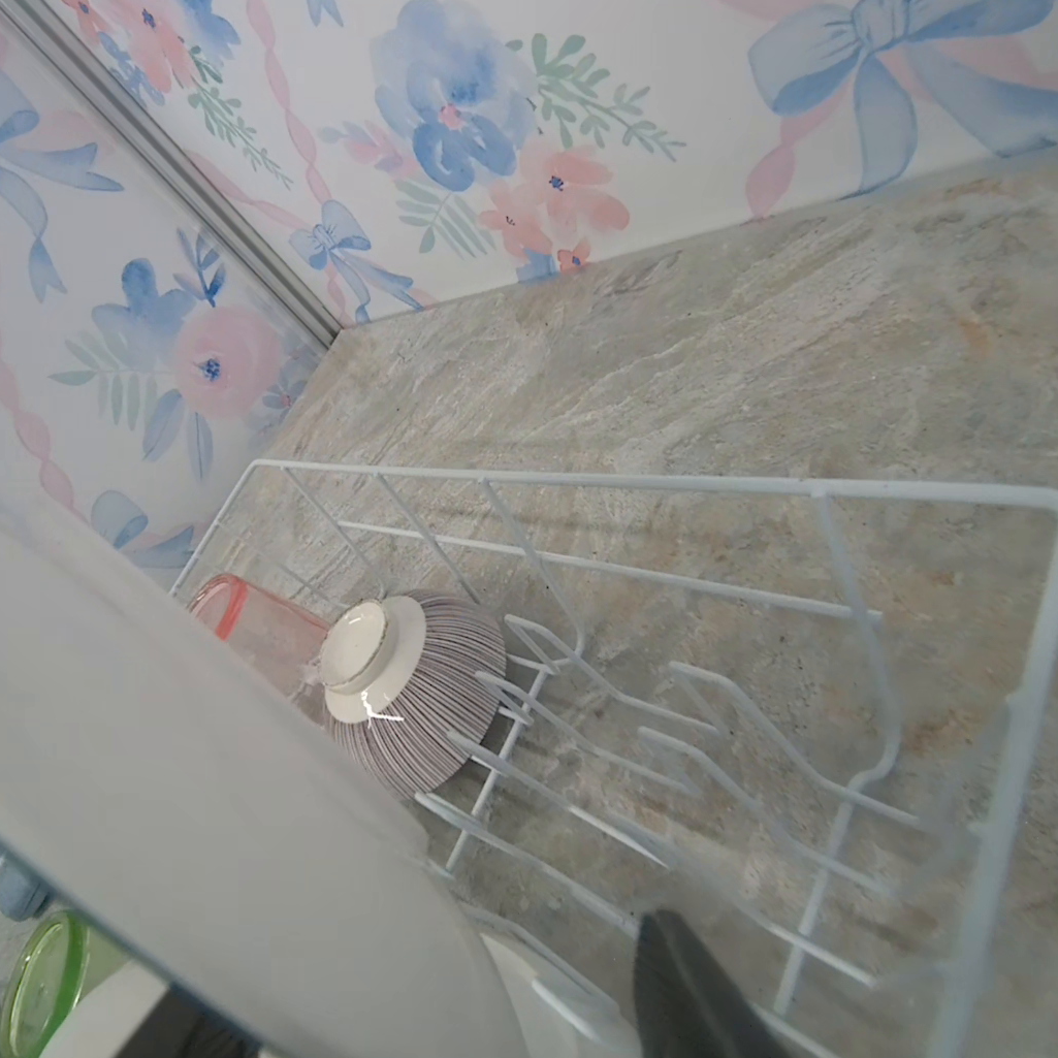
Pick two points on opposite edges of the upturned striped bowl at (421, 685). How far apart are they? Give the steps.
True size ≈ 9.4 cm
Opposite edges: (344, 612), (478, 742)
Size in the image = √((478 - 344)² + (742 - 612)²) = 187 px
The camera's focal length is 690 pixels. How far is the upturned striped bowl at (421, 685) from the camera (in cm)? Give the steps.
Distance = focal length × true size / size in the image = 690 × 9.4 / 187 = 34.7 cm
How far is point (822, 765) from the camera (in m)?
0.266
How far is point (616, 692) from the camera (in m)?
0.337
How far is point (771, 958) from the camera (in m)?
0.244
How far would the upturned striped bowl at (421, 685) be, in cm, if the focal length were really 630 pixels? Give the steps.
Distance = focal length × true size / size in the image = 630 × 9.4 / 187 = 31.7 cm
